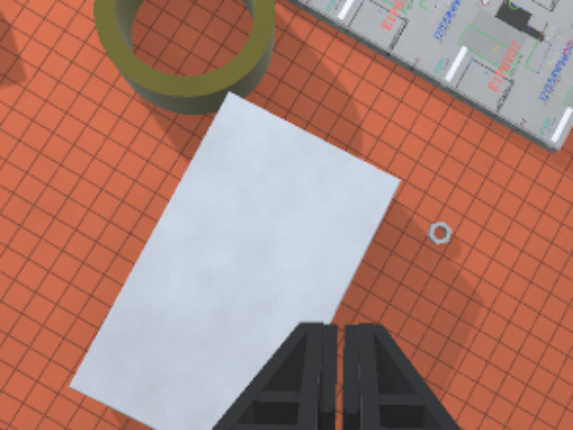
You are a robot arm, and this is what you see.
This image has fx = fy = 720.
measured depth of the nut located at (431, 232) (cm): 43.4
camera depth of the point at (562, 84) (cm): 43.7
sensor-to-box located at (232, 271) distance (cm): 38.8
estimated 3D distance, the box located at (232, 271) to the nut located at (431, 232) (cm): 12.8
distance camera to the point at (492, 378) (cm): 43.6
depth at the point at (207, 113) (cm): 44.2
